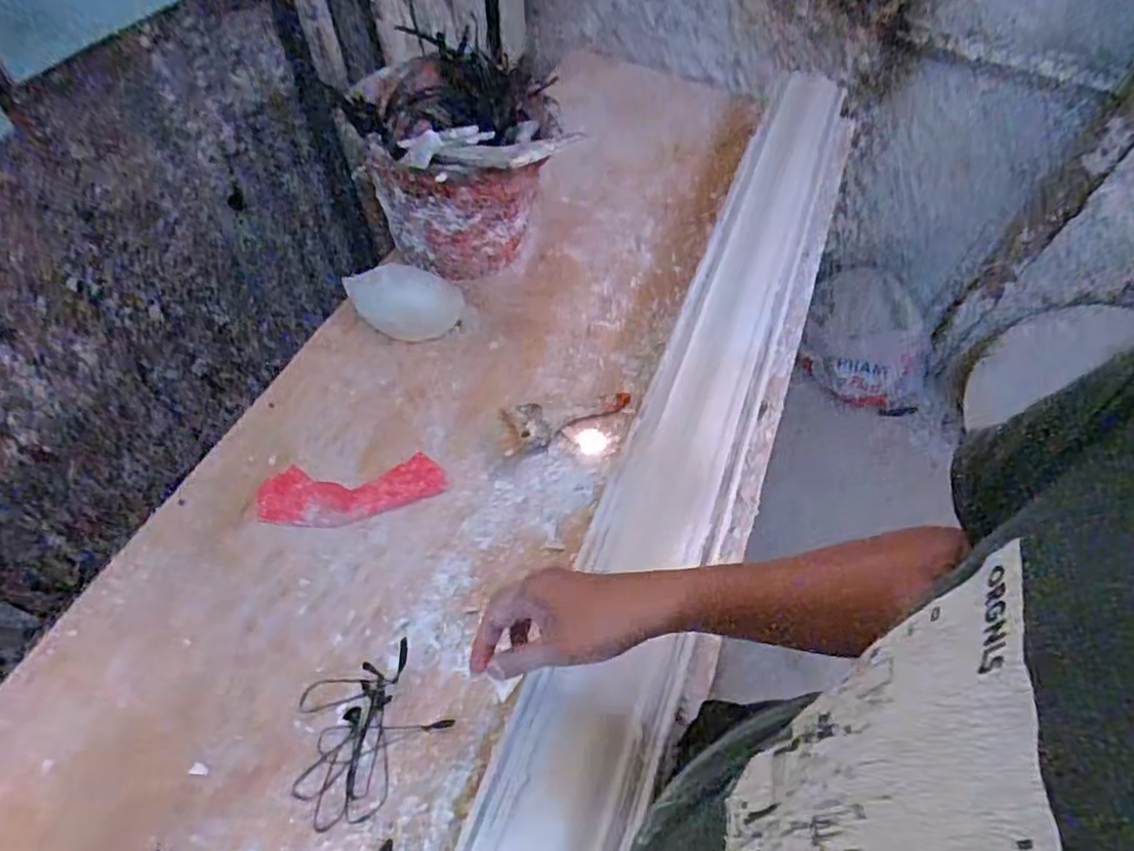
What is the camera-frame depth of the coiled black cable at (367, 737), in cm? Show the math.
Edge pixels: (310, 802), (454, 718)
True size parallel to the image plane ≈ 15.1 cm
Size in the image = √((454 − 310)² + (802 − 718)²) = 167 px
Focal length ≈ 660 px
Depth = focal length × true size ÷ size in the image = 660 × 15.1 ÷ 167 = 59.7 cm
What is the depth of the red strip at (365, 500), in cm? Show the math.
Edge pixels: (256, 502), (447, 482)
True size parallel to the image plane ≈ 21.7 cm
Size in the image = √((447 − 256)² + (502 − 482)²) = 192 px
Depth = focal length × true size ÷ size in the image = 660 × 21.7 ÷ 192 = 74.6 cm
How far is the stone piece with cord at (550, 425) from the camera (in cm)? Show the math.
Edge pixels: (501, 420), (632, 400)
True size parallel to the image plane ≈ 16.2 cm
Size in the image = √((632 − 501)² + (420 − 400)²) = 133 px
Depth = focal length × true size ÷ size in the image = 660 × 16.2 ÷ 133 = 80.4 cm
